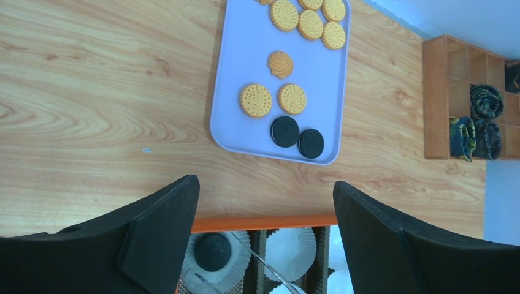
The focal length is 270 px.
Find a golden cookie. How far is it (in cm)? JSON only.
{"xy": [291, 97], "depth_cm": 40.0}
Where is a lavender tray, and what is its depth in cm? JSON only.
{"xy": [253, 38], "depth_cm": 38.8}
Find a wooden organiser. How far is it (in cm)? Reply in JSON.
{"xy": [459, 64], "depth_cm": 59.4}
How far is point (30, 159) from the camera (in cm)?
26.6
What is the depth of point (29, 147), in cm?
26.6
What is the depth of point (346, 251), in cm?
12.0
